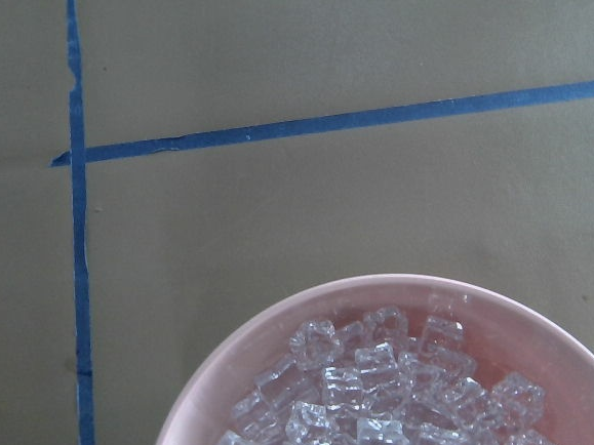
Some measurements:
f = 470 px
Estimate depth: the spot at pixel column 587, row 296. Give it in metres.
0.272

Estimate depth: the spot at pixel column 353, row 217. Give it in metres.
0.292

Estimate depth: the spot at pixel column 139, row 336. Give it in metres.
0.299

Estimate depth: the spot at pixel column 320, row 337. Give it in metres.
0.240

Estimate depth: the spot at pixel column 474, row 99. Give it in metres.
0.291

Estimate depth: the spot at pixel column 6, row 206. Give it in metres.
0.318

